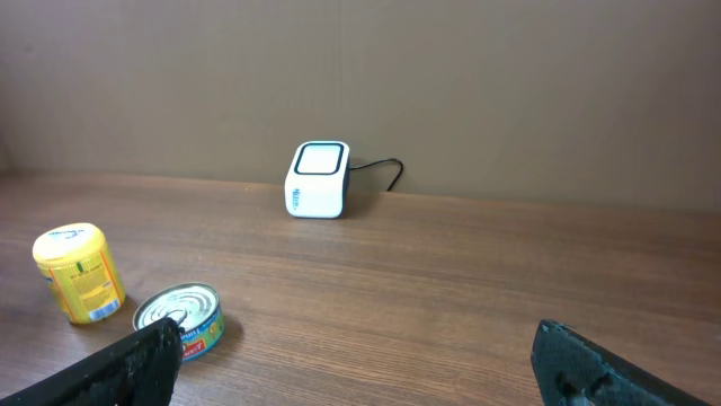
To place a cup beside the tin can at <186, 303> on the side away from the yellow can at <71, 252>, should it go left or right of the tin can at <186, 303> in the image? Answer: Right.
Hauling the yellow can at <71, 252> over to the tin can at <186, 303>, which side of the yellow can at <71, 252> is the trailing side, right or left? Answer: Left.
